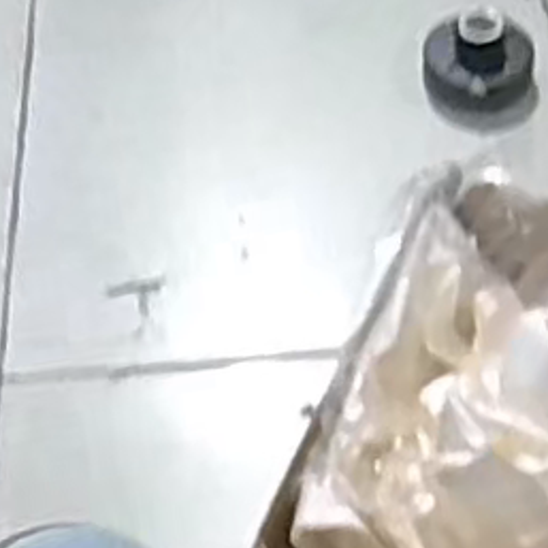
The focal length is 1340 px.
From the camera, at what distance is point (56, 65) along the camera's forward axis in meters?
0.98

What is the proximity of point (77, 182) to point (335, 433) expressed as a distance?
0.39 m

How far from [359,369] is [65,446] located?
26.3 cm

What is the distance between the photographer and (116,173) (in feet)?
3.01

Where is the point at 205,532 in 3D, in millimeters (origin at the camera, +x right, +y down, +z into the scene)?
(-37, 139, 742)

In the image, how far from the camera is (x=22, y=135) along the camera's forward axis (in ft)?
3.10

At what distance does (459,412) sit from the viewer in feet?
1.69

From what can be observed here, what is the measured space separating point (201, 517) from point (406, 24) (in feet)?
1.37

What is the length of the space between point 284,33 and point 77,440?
0.35 m

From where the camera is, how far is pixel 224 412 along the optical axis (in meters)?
0.79

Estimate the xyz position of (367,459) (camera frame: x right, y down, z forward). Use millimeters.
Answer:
(40, 80, 591)

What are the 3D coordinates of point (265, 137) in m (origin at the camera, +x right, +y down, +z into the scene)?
(-0.006, -0.094, 0.917)

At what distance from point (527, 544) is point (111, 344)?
0.38 metres

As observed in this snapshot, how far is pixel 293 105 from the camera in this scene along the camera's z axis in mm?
934

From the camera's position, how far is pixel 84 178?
3.006 ft

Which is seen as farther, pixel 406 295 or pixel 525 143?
pixel 525 143

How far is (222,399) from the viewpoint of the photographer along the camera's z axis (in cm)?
79.9

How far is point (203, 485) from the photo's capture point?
0.76m

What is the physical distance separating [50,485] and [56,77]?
330mm
